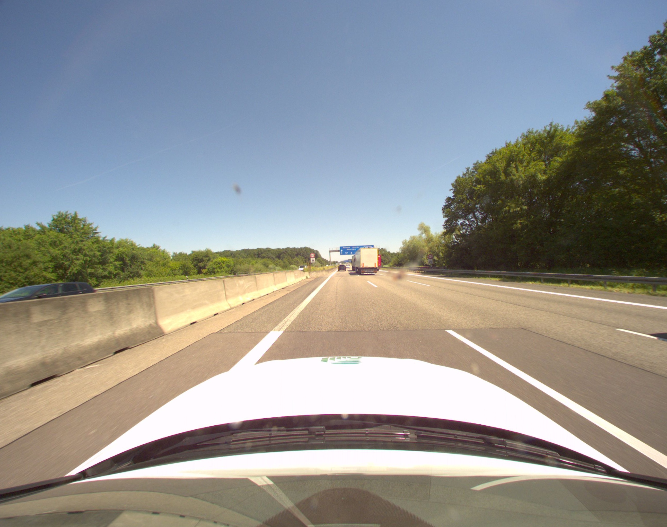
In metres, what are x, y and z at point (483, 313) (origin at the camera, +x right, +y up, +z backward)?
(4.40, -1.54, -7.55)

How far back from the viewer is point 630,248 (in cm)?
1569

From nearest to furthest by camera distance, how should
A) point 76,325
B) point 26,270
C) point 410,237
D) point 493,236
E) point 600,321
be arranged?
point 76,325, point 600,321, point 493,236, point 26,270, point 410,237

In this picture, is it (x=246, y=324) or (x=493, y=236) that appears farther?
(x=493, y=236)

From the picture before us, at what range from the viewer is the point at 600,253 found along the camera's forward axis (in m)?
17.3

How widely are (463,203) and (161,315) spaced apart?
35.0 metres

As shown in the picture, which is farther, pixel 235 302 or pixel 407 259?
pixel 407 259

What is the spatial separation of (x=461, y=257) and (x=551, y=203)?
41.9ft

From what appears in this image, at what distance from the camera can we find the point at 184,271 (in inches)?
1850

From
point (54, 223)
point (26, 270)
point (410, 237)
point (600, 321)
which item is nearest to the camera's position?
point (600, 321)

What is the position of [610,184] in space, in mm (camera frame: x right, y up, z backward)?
(19244, 5416, -17643)

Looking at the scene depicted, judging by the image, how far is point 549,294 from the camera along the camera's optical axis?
11.2m

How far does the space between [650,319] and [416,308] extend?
5.65m

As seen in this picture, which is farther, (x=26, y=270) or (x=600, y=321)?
(x=26, y=270)

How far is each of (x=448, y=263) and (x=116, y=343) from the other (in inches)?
1673

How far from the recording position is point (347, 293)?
1364 centimetres

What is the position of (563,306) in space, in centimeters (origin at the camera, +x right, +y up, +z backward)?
(751, -147, -831)

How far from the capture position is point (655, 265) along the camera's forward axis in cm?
1577

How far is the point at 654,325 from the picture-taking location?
5742 millimetres

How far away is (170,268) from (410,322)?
51268mm

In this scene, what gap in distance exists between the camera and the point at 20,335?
11.2 ft

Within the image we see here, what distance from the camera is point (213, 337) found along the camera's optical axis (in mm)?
5401

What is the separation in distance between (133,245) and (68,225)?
32.5 feet
